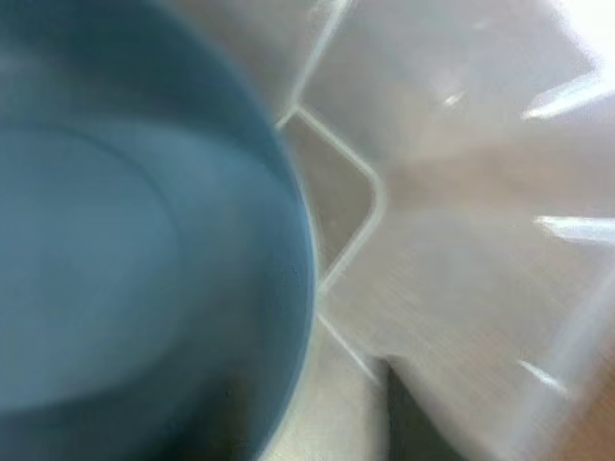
Query: Say how far the surface at [414, 315] is from the surface at [121, 350]. [mm] Just the number.
Result: 152
Query: Quick one: depth of the surface at [1, 277], in mm? Just the number.
Result: 156
Query: Give me the range from the camera to the surface at [463, 346]. [mm] Just the number.
Result: 242
Query: Depth-wise, which is further back, the surface at [121, 350] or the surface at [434, 112]?
Result: surface at [434, 112]
Query: What's the distance to the surface at [414, 315] from the camera position, in mm? Just the number.
Result: 234
Query: What distance is the surface at [592, 64] from the camera at, in mm? Just the number.
Result: 265
Query: Guess how far the surface at [545, 137] is from the lens. [mm] Just the number.
Result: 255
Query: Q: distance between the surface at [434, 112] and the surface at [463, 346], in mm? Just the number.
Result: 136
